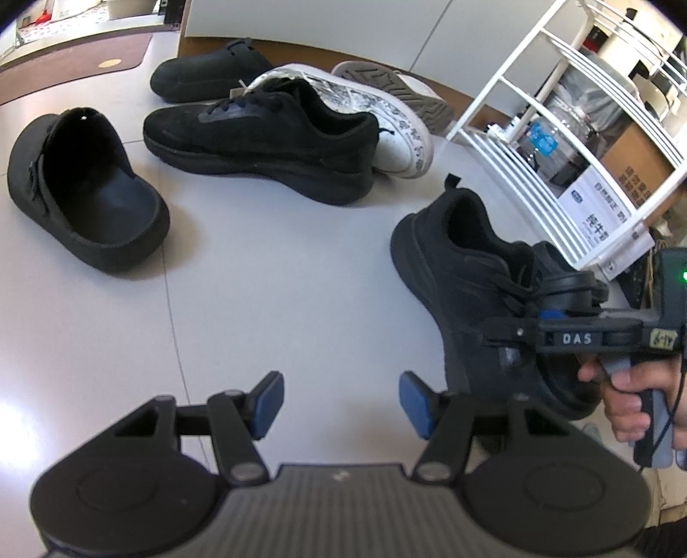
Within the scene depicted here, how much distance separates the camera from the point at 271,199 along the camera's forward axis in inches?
13.53

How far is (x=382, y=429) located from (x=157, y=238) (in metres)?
0.252

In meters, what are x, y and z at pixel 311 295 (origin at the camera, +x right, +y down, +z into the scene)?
(-0.028, -0.009, 0.297)

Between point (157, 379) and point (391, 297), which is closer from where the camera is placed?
point (157, 379)

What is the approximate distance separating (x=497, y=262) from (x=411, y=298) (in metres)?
0.104

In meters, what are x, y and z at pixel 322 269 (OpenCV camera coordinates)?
(-0.019, -0.035, 0.316)

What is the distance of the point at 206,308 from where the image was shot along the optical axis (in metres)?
0.253

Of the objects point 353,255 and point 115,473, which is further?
point 353,255

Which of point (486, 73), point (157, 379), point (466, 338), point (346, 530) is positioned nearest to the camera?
point (346, 530)

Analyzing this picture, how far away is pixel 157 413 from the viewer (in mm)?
82

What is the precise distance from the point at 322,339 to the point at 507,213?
1.640 ft

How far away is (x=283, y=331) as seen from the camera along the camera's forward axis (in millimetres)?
269

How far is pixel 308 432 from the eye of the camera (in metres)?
0.232

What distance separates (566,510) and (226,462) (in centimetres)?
7.5

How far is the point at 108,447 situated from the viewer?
6.0 centimetres

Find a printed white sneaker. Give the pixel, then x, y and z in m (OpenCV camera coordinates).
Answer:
(399,133), at (0.076, -0.222, 0.371)

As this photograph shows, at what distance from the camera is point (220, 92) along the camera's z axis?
1.359 ft

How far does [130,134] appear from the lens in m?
0.326

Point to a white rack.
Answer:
[554, 129]
